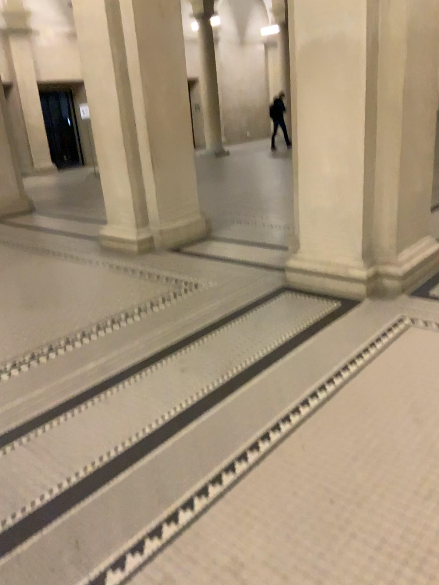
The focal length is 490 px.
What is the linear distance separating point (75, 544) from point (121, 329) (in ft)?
6.39

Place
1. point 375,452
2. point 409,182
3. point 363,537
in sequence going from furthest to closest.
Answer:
point 409,182 → point 375,452 → point 363,537

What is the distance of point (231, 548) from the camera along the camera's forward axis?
166 centimetres

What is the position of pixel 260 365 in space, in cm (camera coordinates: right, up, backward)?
(25, -47, -289)

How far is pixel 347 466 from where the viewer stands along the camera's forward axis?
200 centimetres

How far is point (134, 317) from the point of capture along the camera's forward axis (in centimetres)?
378

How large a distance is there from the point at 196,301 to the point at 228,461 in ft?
6.57

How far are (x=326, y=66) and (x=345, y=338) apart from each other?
1.85 m

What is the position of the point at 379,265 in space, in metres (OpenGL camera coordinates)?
(1.18, 0.15, -3.57)

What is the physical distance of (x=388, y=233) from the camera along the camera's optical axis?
3.54 m

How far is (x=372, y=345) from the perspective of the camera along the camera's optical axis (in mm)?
3002

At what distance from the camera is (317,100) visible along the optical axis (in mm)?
3443

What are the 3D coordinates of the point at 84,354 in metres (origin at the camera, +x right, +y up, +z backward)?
(-0.88, -0.45, -3.22)

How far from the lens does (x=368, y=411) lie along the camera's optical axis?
236 cm

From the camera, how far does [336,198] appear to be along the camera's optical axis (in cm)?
357

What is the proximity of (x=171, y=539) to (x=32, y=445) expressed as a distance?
3.07 ft

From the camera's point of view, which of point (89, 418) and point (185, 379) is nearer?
point (89, 418)

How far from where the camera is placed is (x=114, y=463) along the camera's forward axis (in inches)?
84.4

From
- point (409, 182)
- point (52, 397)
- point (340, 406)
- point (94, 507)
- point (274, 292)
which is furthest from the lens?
point (274, 292)

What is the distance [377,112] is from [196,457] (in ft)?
8.43

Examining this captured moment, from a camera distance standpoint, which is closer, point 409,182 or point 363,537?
point 363,537

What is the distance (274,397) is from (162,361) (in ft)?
2.71

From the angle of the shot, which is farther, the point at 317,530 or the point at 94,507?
the point at 94,507
